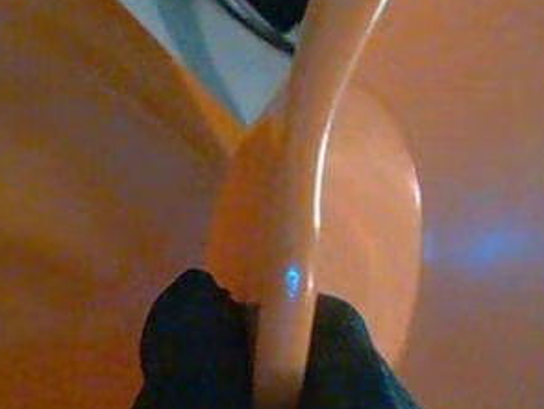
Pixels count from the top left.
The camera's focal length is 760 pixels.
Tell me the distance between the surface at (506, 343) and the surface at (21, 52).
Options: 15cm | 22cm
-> 15cm
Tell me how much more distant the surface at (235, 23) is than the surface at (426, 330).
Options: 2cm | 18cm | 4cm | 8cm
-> 18cm
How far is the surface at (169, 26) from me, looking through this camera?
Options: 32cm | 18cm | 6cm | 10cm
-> 32cm
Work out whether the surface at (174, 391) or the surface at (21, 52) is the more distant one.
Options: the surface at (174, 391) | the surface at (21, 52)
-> the surface at (21, 52)
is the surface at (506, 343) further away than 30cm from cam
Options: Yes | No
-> No
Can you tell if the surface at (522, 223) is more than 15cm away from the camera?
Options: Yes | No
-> Yes
